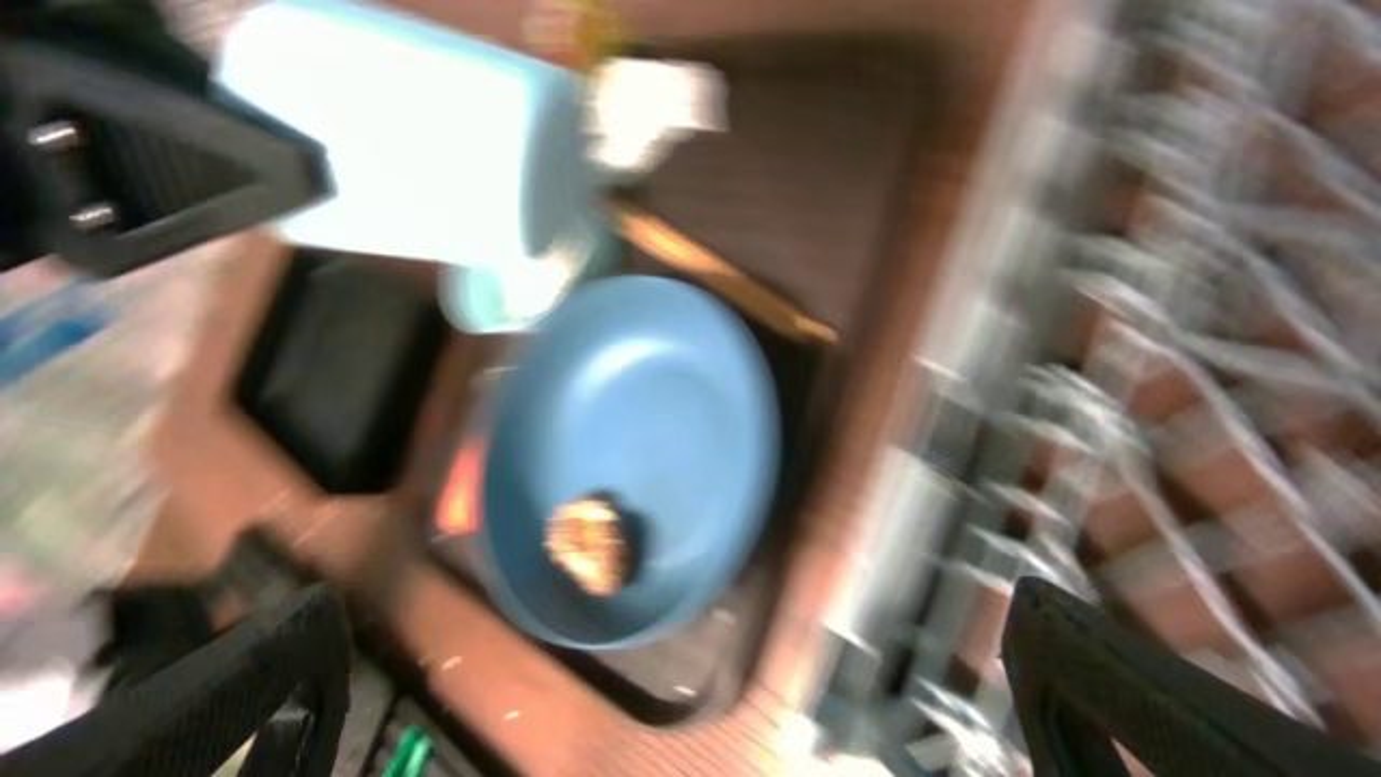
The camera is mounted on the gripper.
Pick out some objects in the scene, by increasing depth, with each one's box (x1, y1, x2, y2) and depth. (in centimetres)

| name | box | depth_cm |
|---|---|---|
| brown cookie | [544, 496, 630, 596] | 40.3 |
| dark brown tray | [634, 35, 934, 337] | 41.2 |
| blue plate | [481, 276, 781, 650] | 42.8 |
| wooden stick | [613, 203, 837, 343] | 46.8 |
| black container | [235, 250, 449, 494] | 64.8 |

